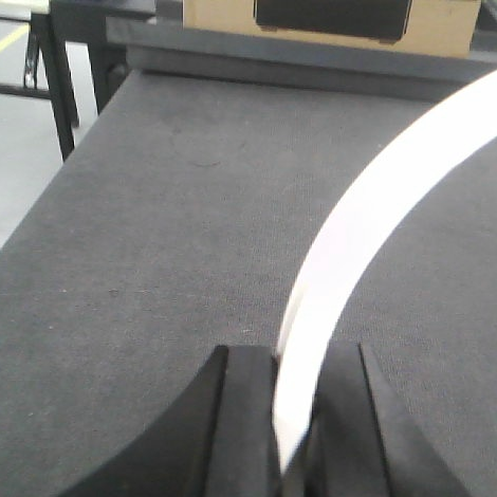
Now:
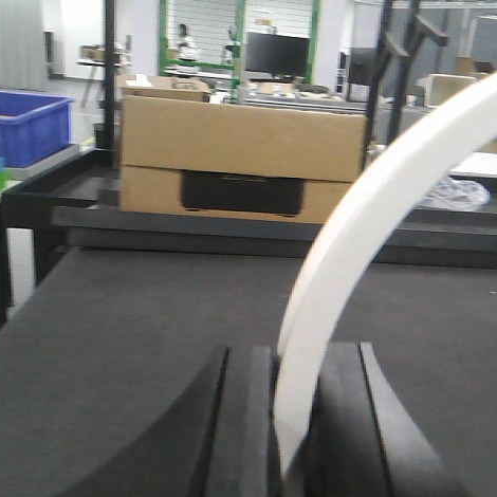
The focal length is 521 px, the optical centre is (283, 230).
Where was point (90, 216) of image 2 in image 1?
[150, 32]
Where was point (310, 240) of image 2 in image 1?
[413, 76]
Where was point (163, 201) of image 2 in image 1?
[235, 16]
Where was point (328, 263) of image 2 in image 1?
moved
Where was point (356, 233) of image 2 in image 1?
moved
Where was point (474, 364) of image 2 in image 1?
out of view
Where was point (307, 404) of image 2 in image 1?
moved
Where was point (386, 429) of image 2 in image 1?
on the gripper
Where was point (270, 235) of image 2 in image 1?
[362, 67]
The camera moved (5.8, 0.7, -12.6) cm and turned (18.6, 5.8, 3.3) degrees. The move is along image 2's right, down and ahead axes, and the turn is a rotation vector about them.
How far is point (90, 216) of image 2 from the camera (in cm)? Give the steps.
Same point in image 1: (150, 32)
Lens distortion: small
Without the rotation = (150, 32) rotated by (-18.6, -5.8, -3.3) degrees = (96, 216)
Shift in x = 96 - 90 = 6 px, too small to triangulate
Estimated depth ~ 98.3 cm
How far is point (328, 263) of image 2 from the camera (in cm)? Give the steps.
Same point in image 1: it moved, so can't triangulate
Estimated depth ~ 9.2 cm
